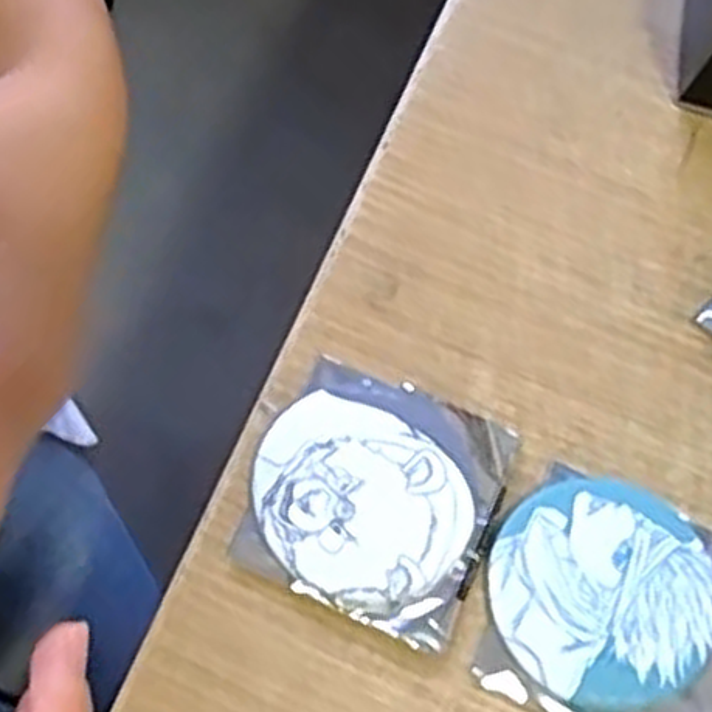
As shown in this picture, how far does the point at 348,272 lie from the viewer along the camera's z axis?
1.148ft

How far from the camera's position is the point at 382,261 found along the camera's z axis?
0.35 metres

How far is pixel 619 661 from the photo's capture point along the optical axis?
0.31 metres

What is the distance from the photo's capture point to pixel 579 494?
32.6 centimetres

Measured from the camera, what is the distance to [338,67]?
123.2cm

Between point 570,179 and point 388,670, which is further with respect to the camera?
point 570,179

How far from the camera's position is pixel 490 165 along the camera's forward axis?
1.210 feet

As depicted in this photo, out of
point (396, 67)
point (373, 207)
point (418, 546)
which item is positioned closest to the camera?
point (418, 546)

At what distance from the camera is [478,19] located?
389 millimetres

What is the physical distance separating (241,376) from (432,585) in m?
0.80

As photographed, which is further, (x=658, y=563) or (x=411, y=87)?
(x=411, y=87)

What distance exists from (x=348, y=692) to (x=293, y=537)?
0.04 metres

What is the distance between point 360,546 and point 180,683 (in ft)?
0.20

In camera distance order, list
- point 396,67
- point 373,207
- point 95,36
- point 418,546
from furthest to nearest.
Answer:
1. point 396,67
2. point 373,207
3. point 418,546
4. point 95,36

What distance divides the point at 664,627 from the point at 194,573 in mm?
131

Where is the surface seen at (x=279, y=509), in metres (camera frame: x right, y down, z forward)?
(-0.022, 0.043, 0.313)

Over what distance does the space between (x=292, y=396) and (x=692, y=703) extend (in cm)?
13.8

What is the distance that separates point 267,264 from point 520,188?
80.0 cm

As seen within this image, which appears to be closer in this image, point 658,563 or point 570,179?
point 658,563

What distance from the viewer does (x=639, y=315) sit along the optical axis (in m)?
0.36

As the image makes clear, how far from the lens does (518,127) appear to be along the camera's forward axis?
37.4cm

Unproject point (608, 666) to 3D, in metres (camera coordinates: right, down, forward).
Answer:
(0.068, 0.084, 0.309)

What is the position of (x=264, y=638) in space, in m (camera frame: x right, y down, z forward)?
(-0.026, 0.078, 0.306)
